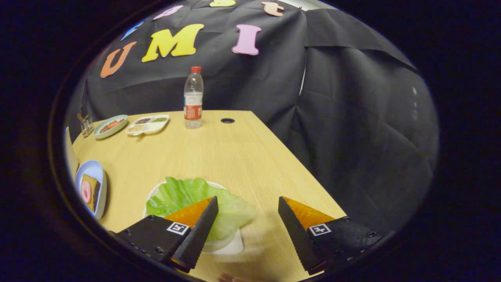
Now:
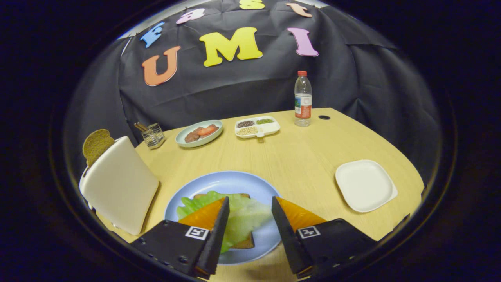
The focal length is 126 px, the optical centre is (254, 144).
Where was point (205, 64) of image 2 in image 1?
[142, 59]
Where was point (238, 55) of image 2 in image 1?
[172, 52]
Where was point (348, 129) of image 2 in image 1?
[241, 134]
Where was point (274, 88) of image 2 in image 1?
hidden
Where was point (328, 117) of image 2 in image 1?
[233, 121]
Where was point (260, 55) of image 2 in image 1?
[193, 51]
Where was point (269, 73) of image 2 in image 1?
hidden
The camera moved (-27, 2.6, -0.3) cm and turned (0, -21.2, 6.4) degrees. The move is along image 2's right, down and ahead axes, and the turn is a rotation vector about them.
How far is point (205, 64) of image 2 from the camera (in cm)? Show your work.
Match in image 1: (142, 59)
Lens distortion: too large to triangulate
Depth ≈ 54.8 cm
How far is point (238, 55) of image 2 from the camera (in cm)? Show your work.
Match in image 1: (172, 52)
Lens distortion: too large to triangulate
Depth ≈ 54.5 cm
